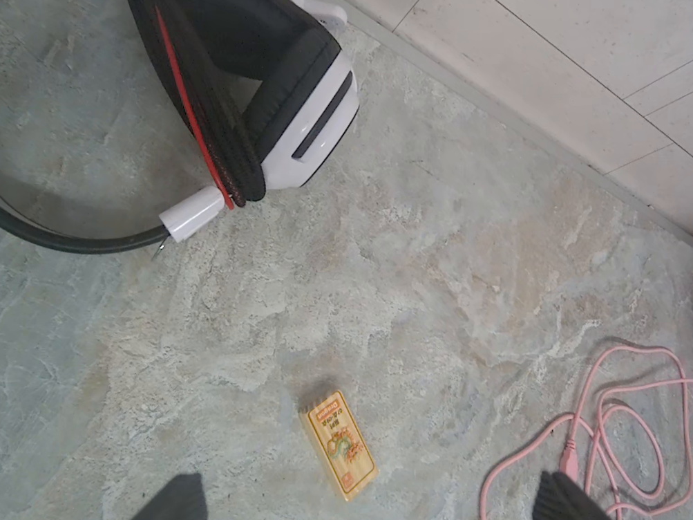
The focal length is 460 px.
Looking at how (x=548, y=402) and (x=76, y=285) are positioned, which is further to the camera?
(x=548, y=402)

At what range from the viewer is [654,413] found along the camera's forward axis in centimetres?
50.1

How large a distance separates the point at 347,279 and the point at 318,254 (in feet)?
0.093

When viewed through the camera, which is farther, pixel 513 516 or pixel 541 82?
pixel 541 82

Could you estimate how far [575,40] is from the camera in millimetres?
418

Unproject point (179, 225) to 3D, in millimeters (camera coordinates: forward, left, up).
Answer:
(259, 91, 19)

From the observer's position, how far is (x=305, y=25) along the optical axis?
265 mm

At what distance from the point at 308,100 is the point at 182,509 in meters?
0.207

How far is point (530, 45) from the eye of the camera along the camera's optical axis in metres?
0.436

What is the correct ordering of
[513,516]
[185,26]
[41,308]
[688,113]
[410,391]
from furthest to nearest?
[688,113] > [513,516] > [410,391] > [41,308] > [185,26]

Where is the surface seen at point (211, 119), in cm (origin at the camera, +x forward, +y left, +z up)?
(25.9, 7.5, 7.4)

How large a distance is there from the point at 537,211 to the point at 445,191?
4.86 inches

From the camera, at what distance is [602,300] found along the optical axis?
1.628ft

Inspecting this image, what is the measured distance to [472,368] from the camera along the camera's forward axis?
15.55 inches

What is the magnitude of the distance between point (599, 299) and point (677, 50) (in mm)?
241

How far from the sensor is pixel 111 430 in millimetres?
270

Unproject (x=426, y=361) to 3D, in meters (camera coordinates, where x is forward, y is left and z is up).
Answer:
(0.375, -0.065, -0.076)

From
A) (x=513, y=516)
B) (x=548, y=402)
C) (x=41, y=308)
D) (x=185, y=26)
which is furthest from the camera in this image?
(x=548, y=402)

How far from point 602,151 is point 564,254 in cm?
16.0

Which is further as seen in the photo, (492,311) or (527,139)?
(527,139)

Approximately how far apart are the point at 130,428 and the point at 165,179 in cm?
14.1

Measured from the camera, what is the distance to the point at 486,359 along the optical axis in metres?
0.404

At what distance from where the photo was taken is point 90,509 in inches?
10.23
